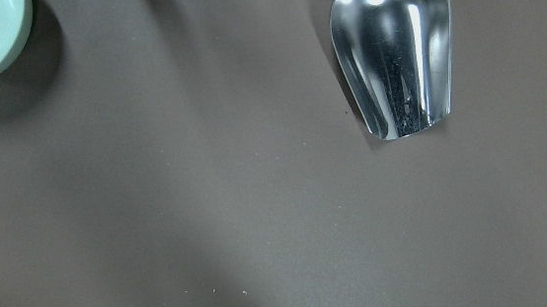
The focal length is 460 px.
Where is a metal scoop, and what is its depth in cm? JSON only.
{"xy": [391, 32], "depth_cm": 36.6}
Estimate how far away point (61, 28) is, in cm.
39.5
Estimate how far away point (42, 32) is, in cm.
39.5
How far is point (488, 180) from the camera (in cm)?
40.1
